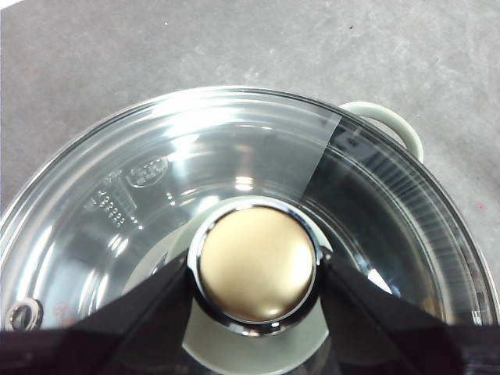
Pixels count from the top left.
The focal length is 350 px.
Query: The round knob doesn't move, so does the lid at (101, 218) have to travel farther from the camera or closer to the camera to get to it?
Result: closer
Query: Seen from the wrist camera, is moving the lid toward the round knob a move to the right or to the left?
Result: right
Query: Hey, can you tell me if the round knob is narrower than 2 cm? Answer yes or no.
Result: No
